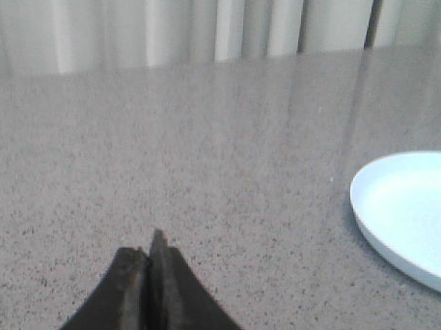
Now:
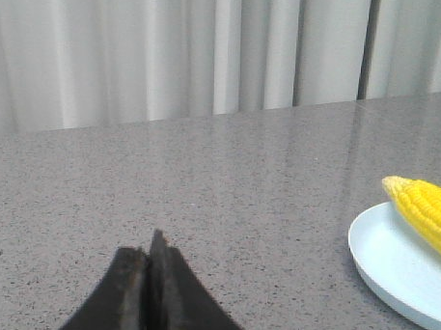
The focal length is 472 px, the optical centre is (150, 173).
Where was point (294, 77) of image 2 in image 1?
[301, 23]
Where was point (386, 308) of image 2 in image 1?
[385, 263]
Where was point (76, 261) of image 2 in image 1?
[72, 212]
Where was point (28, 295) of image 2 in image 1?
[23, 245]
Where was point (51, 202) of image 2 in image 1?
[46, 150]
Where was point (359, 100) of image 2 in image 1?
[366, 48]
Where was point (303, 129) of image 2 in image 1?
[307, 78]
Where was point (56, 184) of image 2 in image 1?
[51, 132]
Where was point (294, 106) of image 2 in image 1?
[299, 53]
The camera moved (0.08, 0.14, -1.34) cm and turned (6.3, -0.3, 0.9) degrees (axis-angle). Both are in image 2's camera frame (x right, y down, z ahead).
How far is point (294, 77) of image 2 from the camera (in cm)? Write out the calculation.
Match in image 1: (301, 23)
Lens distortion: small
Without the rotation = (301, 23) rotated by (-6.3, 0.3, -0.9) degrees = (297, 76)
Disparity in x = 297 - 294 = 3 px, too small to triangulate
Depth ≈ 78.6 cm
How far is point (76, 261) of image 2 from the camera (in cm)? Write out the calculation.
Match in image 1: (72, 212)
Lens distortion: small
Without the rotation = (72, 212) rotated by (-6.3, 0.3, -0.9) degrees = (74, 266)
Disparity in y = 266 - 261 = 5 px, too small to triangulate
Depth ≈ 41.8 cm
